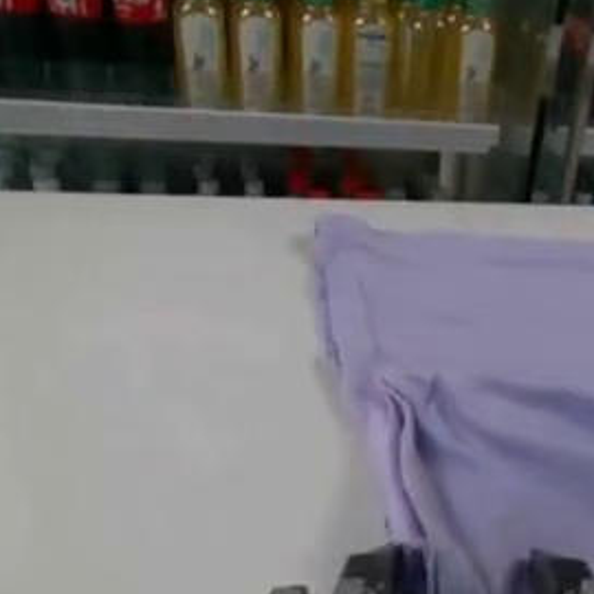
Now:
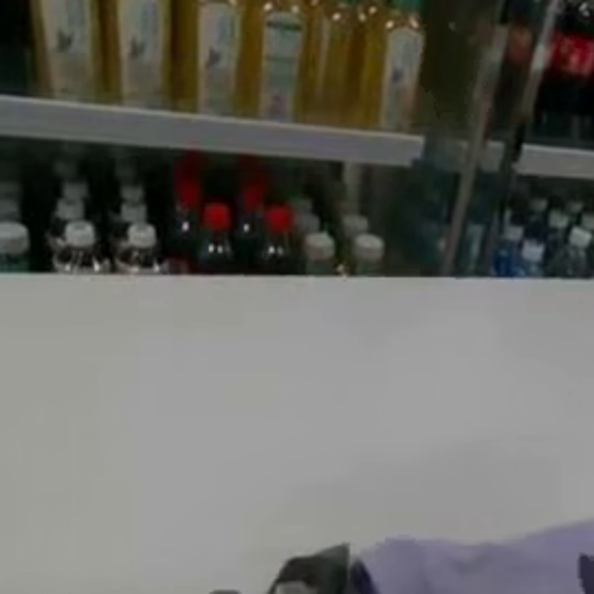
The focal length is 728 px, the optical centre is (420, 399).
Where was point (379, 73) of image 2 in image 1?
[457, 72]
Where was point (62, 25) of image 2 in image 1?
[197, 48]
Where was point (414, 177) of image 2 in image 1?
[497, 165]
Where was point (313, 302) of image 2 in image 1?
[348, 216]
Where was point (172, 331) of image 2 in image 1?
[242, 228]
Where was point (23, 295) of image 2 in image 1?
[147, 208]
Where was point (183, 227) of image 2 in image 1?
hidden
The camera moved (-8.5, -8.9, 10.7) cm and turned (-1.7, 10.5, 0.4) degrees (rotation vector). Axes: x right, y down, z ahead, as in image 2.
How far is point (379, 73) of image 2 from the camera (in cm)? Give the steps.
In image 1: (457, 72)
Lens distortion: small
Corrected for the turn = (457, 72) rotated by (1.7, -10.5, -0.4) degrees = (320, 43)
Parallax in x = 320 − 379 = -59 px
Pixels from centre = 320 − 420 = -100 px
Depth = (focal length × move right − pixels from centre × move ahead) ÷ parallax = (728 × (-8.5) − (-100) × 10.7) ÷ (-59) = (-6188 − (-1070)) ÷ (-59) = -5118 ÷ (-59) = 86.7 cm
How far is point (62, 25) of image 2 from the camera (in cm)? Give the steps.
In image 1: (197, 48)
Lens distortion: small
Corrected for the turn = (197, 48) rotated by (1.7, -10.5, -0.4) degrees = (33, -6)
Parallax in y = -6 − 25 = -31 px
Pixels from centre = -6 − 399 = -405 px
Depth = (focal length × move down − pixels from centre × move ahead) ÷ parallax = (728 × (-8.9) − (-405) × 10.7) ÷ (-31) = (-6479.2 − (-4333.5)) ÷ (-31) = -2145.7 ÷ (-31) = 69.2 cm
